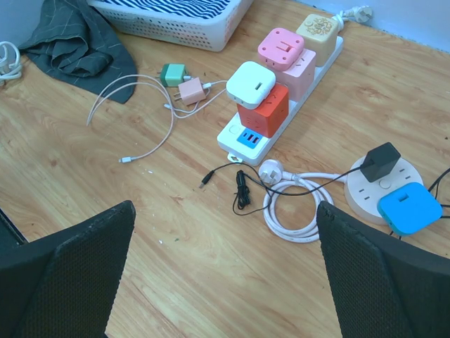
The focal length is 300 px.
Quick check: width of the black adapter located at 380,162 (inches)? approx. 2.2 inches
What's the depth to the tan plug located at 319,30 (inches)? approx. 19.4 inches
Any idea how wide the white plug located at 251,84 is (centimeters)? approx. 6.0 centimeters
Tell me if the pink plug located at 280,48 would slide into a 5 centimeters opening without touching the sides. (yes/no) no
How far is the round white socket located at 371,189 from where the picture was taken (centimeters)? approx. 41.9 centimeters
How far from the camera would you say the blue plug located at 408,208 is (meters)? approx. 0.384 meters
